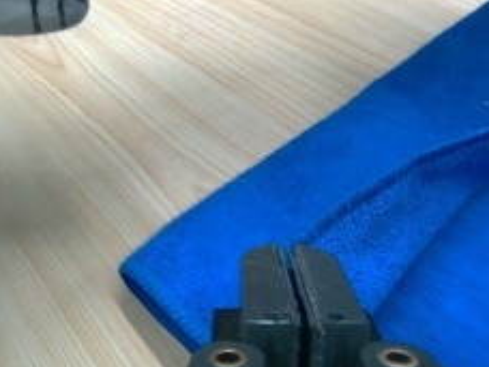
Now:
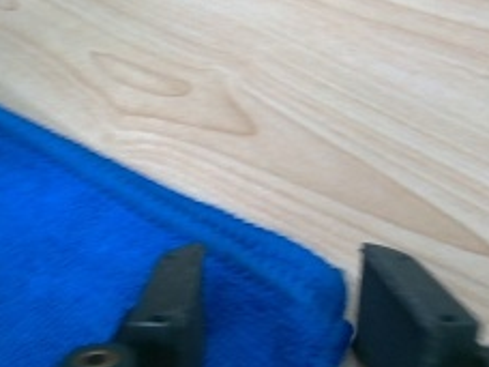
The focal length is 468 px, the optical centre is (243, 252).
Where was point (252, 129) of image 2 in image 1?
out of view
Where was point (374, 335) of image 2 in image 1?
on the gripper
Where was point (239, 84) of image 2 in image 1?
out of view
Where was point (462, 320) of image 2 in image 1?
on the gripper
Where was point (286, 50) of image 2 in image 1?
out of view
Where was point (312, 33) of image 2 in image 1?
out of view
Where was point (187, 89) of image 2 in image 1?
out of view
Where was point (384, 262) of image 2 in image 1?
on the gripper
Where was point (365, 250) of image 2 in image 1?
on the gripper
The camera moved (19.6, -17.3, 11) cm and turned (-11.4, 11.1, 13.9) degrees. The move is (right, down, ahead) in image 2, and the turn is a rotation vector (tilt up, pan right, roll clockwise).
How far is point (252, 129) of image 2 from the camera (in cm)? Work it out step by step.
Match in image 1: out of view, so can't triangulate
Depth by eye: about 13.5 cm
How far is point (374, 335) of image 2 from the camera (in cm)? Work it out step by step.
Match in image 1: it moves with the camera, so can't triangulate
Depth by eye: about 8.4 cm
